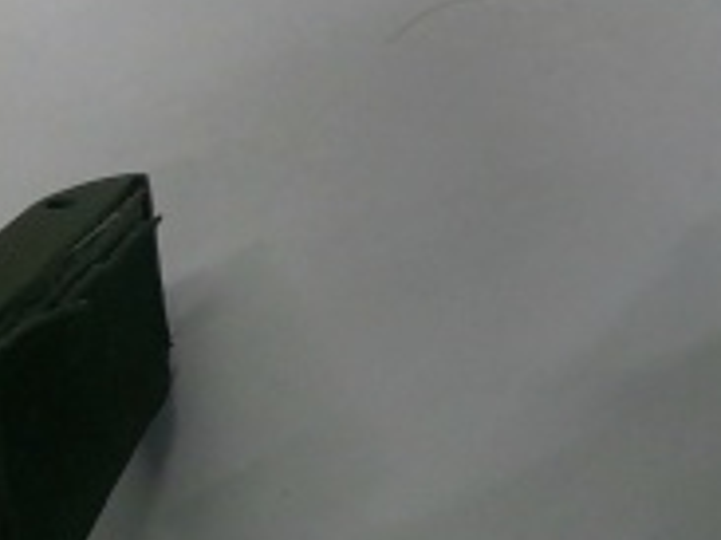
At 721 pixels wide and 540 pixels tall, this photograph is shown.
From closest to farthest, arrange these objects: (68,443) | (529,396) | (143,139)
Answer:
(68,443), (529,396), (143,139)

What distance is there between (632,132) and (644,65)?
0.038 feet

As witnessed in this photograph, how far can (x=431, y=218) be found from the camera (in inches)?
4.41

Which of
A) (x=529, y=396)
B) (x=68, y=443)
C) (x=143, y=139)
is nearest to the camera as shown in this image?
(x=68, y=443)

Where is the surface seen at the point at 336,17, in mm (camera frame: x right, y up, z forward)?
(-3, 38, 127)

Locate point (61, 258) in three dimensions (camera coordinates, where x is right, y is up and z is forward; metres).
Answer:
(-0.026, 0.001, 0.078)

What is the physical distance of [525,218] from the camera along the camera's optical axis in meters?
0.111

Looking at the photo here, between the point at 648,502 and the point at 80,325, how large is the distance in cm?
6.3

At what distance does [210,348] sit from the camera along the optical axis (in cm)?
10.8

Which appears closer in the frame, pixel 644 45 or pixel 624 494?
pixel 624 494

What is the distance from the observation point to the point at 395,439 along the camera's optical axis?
0.101 metres

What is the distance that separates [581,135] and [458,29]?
2.5 cm

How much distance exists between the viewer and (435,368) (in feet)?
0.342

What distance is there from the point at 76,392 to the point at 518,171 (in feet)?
0.206

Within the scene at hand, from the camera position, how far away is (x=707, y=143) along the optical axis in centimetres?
11.2

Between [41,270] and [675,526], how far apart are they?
0.071m

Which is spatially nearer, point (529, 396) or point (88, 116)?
point (529, 396)

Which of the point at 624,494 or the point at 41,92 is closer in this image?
the point at 624,494

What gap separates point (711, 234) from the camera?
0.107 m

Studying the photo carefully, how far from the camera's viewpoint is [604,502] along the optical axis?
0.096m

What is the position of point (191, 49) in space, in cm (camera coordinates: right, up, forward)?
(-2.4, 3.2, 12.7)

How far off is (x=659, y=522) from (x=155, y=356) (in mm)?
59

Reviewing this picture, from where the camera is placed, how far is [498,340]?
0.344 ft
